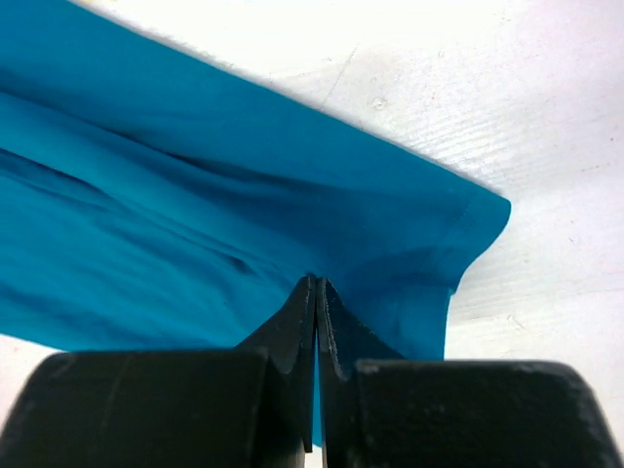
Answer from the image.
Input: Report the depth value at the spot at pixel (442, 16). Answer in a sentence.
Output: From the lens, the spot at pixel (442, 16) is about 153 mm away.
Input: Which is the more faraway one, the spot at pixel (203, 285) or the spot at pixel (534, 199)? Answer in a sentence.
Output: Depth comparison of the spot at pixel (203, 285) and the spot at pixel (534, 199): the farther is the spot at pixel (203, 285).
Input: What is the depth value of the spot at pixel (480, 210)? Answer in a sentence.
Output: From the viewpoint of this photo, the spot at pixel (480, 210) is 182 mm away.
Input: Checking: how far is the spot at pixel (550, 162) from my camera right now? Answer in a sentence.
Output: The image puts the spot at pixel (550, 162) at a depth of 173 mm.
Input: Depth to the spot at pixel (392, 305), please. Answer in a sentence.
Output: The image puts the spot at pixel (392, 305) at a depth of 209 mm.
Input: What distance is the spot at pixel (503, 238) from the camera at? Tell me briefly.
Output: The spot at pixel (503, 238) sits 191 mm from the camera.
